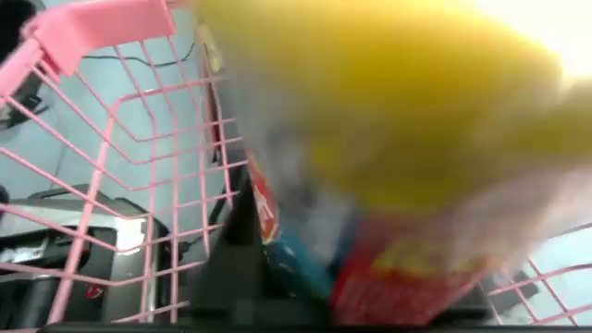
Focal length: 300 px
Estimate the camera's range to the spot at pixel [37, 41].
About 19.0 centimeters
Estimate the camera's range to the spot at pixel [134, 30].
About 21.6 centimeters
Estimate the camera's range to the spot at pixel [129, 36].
About 21.8 centimeters
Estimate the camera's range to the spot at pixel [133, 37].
About 21.9 centimeters
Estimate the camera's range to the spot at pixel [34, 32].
About 19.0 centimeters
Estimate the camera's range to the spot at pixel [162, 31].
About 22.2 centimeters
